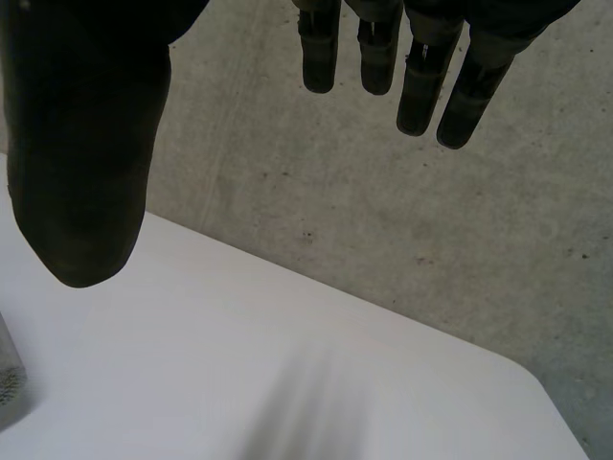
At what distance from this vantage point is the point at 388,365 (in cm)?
50.2

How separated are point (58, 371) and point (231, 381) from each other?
0.154 meters

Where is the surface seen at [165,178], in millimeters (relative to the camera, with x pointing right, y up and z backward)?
(-271, 95, -741)

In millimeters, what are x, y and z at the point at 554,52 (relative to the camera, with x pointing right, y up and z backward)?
(370, 258, -551)

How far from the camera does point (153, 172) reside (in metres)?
0.747

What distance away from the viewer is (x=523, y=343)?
2.108 ft

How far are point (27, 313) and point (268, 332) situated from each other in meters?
0.266

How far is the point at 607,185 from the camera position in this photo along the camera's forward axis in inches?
22.40

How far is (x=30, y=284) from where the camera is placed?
16.92 inches

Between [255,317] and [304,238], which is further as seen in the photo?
[304,238]

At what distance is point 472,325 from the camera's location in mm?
657

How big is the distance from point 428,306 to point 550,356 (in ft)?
0.707

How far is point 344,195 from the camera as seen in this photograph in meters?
0.666

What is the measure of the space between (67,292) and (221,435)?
0.258m

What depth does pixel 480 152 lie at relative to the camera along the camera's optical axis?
60.1 centimetres

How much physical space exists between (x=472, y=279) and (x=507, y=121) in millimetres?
263

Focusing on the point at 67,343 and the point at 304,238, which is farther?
the point at 304,238

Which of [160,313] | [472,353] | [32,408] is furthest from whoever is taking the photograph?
[472,353]

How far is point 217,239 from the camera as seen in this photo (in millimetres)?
741

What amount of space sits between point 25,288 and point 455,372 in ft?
1.846

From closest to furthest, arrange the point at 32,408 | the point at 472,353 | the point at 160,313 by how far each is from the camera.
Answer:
the point at 32,408, the point at 160,313, the point at 472,353

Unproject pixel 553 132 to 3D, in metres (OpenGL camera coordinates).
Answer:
(0.382, 0.144, -0.572)

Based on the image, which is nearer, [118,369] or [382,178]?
[118,369]
